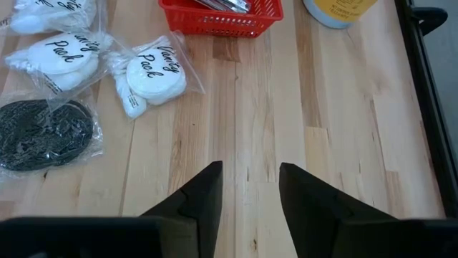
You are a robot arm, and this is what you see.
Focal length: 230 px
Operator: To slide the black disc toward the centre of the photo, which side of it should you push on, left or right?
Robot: Left
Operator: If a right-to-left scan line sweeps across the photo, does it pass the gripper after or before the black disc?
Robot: Before
